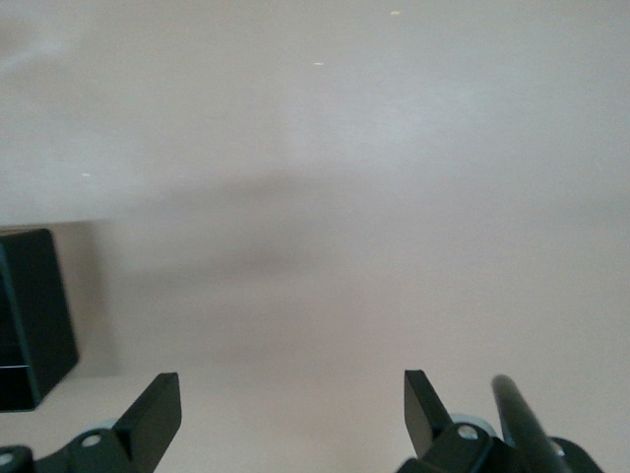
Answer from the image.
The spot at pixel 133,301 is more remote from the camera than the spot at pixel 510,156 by 8 cm.
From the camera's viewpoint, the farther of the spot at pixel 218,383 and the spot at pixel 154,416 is the spot at pixel 218,383.
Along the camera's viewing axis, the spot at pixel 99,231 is 57 cm out.
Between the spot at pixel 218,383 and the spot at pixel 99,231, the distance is 30 cm.
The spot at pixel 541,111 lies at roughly 50 cm from the camera.
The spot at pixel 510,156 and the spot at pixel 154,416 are 53 cm apart.
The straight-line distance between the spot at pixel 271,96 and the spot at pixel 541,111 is 36 cm.
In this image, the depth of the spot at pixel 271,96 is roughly 51 cm.
